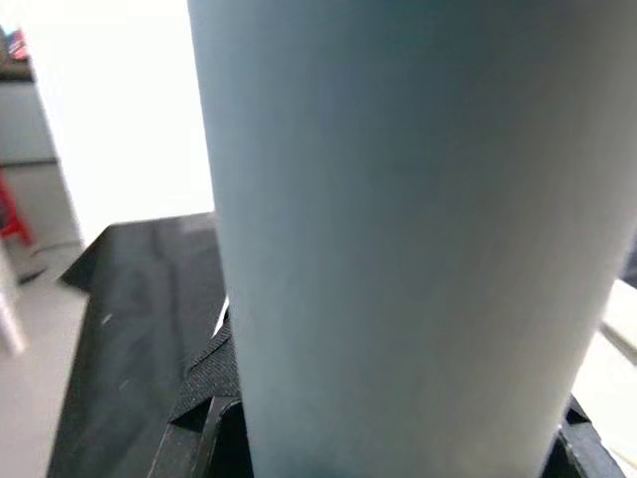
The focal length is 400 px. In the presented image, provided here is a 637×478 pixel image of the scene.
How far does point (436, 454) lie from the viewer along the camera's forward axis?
0.186 ft

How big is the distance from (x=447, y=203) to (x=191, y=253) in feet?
1.568

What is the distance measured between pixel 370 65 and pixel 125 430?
0.965 feet

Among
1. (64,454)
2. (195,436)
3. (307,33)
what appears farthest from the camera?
(64,454)

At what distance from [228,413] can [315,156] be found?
0.046 meters

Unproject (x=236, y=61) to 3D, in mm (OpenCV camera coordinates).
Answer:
(-9, -19, 43)

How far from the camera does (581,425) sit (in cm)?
6.5

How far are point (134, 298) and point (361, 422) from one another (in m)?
0.395

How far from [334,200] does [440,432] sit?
0.117 feet

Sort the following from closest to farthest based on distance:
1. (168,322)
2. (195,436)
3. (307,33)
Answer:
(307,33)
(195,436)
(168,322)

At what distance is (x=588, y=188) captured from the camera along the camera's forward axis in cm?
4.2

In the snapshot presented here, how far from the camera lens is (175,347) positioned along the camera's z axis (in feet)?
1.095

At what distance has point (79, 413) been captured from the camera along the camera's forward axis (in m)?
0.274

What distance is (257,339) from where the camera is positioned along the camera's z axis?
0.183 ft

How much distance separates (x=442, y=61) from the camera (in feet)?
0.122

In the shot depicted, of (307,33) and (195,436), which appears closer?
(307,33)

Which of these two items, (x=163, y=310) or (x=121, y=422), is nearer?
(x=121, y=422)

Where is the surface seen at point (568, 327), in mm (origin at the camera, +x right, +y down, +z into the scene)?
(31, 11, 49)

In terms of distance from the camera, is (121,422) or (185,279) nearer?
(121,422)

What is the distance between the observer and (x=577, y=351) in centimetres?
5.3

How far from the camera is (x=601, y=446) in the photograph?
0.063 m

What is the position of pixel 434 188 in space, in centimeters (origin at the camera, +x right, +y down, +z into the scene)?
(1.2, -0.5, 4.1)
